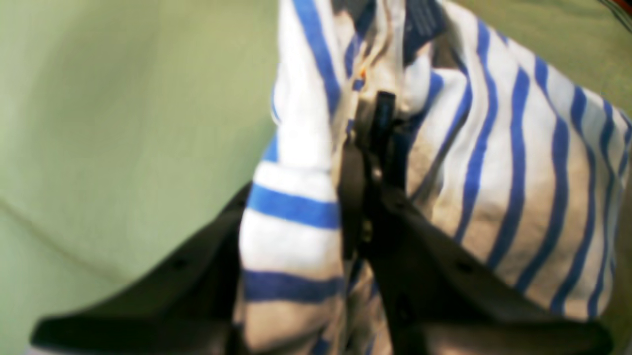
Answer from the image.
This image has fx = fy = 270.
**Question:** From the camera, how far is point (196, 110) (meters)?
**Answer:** Approximately 0.177 meters

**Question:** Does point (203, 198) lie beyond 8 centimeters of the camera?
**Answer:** Yep

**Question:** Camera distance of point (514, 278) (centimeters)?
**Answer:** Approximately 14.1 centimeters

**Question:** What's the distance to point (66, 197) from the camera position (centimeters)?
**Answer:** Approximately 16.8 centimeters

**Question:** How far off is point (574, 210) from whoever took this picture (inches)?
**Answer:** Approximately 5.6 inches

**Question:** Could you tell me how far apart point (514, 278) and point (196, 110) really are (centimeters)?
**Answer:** Approximately 21.2 centimeters

